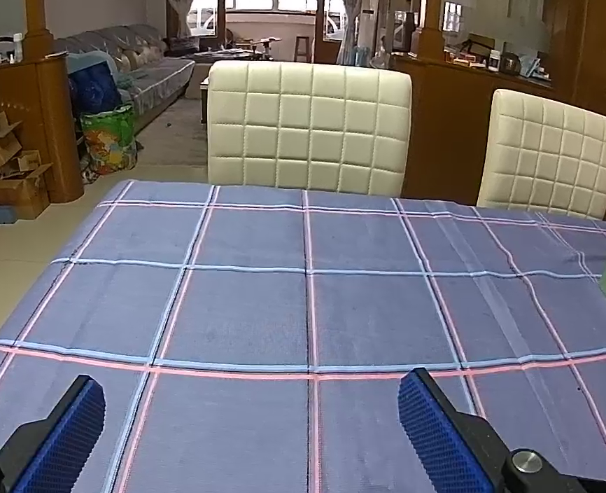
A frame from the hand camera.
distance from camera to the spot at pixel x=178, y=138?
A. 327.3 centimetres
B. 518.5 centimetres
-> A.
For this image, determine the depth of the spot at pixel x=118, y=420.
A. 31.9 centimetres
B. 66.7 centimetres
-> A.
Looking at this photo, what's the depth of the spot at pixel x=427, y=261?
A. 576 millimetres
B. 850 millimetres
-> A.
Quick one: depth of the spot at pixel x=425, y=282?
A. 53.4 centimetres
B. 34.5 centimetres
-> A.
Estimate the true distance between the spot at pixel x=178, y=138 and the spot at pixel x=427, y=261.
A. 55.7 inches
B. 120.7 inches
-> B.
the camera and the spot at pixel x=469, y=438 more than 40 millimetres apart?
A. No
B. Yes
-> B.
